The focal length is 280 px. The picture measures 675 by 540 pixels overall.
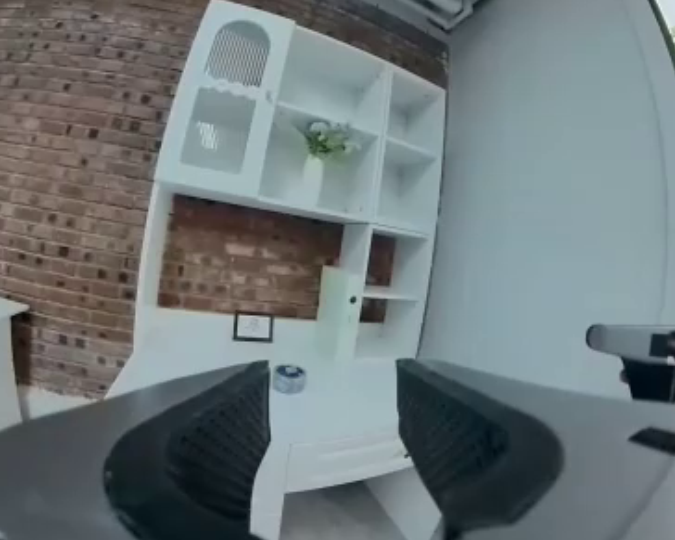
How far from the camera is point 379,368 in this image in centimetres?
101.6

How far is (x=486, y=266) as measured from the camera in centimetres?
123.5

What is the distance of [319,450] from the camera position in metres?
0.59

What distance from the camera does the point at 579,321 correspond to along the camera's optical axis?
84.8 cm

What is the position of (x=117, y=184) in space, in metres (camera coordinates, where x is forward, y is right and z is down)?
(0.886, -0.858, -0.302)

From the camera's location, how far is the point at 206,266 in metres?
1.07

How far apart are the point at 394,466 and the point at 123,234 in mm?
1188

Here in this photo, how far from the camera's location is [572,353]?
862 millimetres

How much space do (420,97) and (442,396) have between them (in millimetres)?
1355

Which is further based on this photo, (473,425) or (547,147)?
(547,147)

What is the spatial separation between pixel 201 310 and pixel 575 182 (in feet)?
5.15

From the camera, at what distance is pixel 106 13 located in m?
0.69

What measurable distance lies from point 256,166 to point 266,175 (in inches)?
10.70

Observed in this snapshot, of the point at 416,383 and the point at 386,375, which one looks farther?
the point at 386,375

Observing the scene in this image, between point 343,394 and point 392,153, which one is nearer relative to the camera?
point 343,394

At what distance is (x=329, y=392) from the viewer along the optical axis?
0.79m

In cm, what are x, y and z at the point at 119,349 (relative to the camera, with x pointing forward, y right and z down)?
(97.1, -87.1, 35.5)

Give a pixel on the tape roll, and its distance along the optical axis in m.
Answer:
(290,375), 0.808 m
